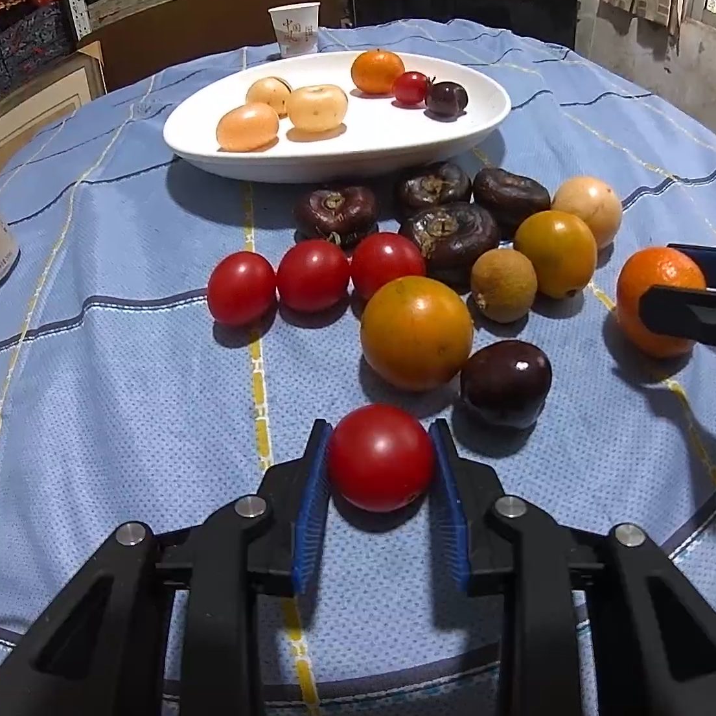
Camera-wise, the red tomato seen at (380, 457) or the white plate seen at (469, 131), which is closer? red tomato
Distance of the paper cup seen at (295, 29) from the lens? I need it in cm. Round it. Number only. 42
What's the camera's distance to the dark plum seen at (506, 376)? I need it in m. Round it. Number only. 0.11
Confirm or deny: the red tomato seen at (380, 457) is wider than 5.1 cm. No
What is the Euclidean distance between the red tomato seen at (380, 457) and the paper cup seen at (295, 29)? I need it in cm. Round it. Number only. 56
